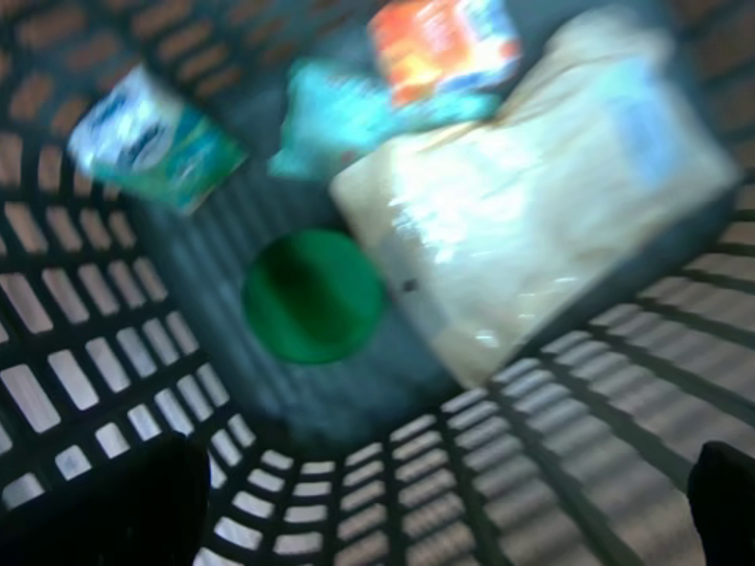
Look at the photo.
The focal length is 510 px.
**If someone blew on the white bag located at 499,209 from the side facing the middle of the photo, which way would it drift in the image, left or right?**
Right.

**Should a stitched panorama frame go on the left or right edge to reveal more space on the side of the gripper opposite the teal packet located at 147,147?**
Right.

**If the gripper moved sideways into the teal packet located at 147,147, which side of the gripper, right or left, would lead into the contact, as the camera sees it?**
Left.

